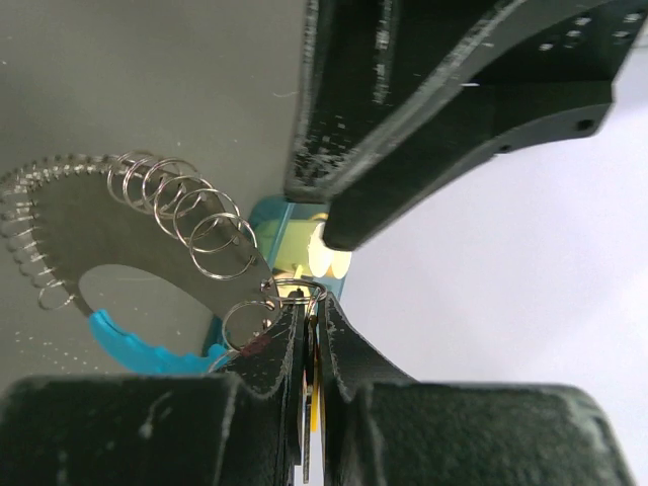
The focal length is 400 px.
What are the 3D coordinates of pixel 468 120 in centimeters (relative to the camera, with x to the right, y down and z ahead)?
(5.6, -4.8, 15.2)

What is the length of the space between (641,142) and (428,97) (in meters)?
0.789

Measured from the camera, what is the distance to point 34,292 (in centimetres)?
35.1

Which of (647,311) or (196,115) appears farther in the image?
(647,311)

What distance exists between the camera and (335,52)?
119 mm

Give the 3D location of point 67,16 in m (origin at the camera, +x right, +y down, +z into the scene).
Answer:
(-0.231, -0.207, 0.353)

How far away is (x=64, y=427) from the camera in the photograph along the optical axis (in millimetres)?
31

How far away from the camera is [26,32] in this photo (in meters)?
0.327

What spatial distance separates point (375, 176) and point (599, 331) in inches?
26.05

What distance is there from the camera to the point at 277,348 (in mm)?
94

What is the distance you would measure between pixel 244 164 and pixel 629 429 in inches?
27.40

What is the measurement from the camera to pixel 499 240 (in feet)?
2.408

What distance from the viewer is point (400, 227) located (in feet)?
2.685

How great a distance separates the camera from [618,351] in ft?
2.020

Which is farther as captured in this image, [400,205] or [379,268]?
[379,268]

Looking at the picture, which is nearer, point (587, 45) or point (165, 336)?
point (587, 45)

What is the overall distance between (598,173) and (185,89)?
0.693m

